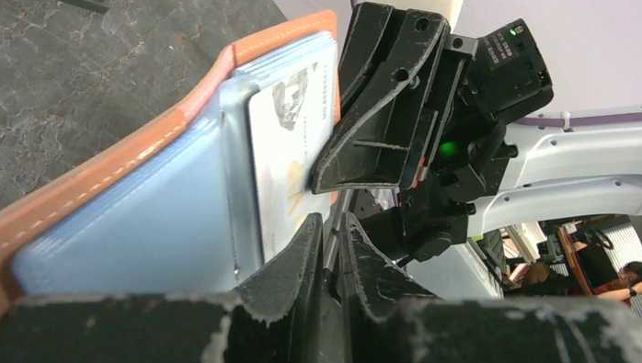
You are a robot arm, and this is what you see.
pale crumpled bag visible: no
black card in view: no
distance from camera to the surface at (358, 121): 19.1cm
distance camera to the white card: 15.2cm
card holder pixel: (150, 216)
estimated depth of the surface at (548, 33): 58.4cm
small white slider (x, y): no small white slider visible
